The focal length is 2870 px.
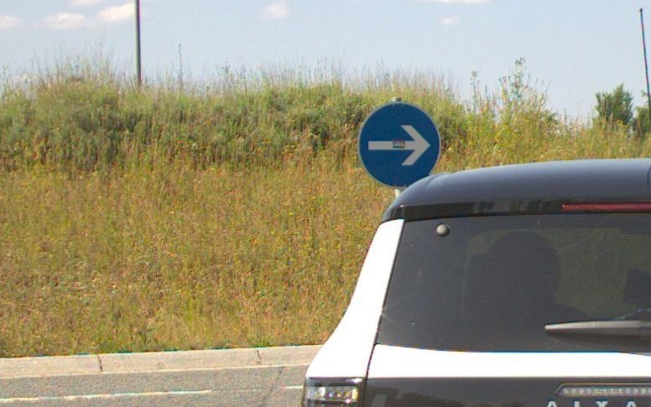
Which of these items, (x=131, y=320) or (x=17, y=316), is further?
(x=131, y=320)

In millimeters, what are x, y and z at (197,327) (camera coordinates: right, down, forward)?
(-831, 806, 18781)

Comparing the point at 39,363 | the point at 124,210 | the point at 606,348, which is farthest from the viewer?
the point at 124,210

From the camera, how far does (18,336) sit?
60.8ft

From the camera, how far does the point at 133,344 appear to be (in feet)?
60.2

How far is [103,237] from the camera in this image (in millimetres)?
22295

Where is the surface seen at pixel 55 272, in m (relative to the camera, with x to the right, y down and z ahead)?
(-1.98, 0.50, 21.20)

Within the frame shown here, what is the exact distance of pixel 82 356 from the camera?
1804cm

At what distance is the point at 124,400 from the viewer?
1616cm

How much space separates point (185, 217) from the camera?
73.8 ft

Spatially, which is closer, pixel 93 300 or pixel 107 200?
pixel 93 300

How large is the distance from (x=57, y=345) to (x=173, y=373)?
118 cm

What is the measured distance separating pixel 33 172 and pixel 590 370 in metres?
17.7

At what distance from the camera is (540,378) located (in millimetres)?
5913

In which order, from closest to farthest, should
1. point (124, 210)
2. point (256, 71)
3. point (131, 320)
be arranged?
point (131, 320) → point (124, 210) → point (256, 71)

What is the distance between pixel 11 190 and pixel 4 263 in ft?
5.60

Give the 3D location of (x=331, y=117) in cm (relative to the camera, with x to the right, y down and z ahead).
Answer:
(6, -79, 2666)

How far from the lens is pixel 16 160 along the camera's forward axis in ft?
75.4

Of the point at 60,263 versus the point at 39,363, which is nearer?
the point at 39,363

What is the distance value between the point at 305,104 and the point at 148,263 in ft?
18.8

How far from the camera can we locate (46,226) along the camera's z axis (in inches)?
877

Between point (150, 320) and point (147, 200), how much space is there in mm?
3828

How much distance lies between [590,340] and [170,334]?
41.5 feet
